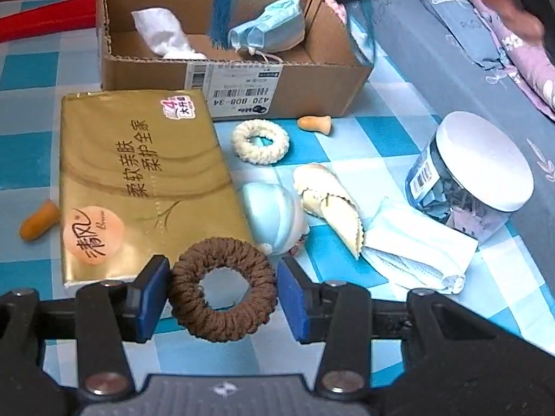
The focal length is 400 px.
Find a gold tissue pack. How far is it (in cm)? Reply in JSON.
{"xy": [146, 183], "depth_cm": 20.5}
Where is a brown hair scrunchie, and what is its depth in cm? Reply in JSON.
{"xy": [218, 327], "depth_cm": 13.5}
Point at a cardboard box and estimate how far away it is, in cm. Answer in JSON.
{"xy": [317, 78], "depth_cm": 32.1}
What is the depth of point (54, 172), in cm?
27.4
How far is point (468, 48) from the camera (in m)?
0.840
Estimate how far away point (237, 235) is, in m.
0.197
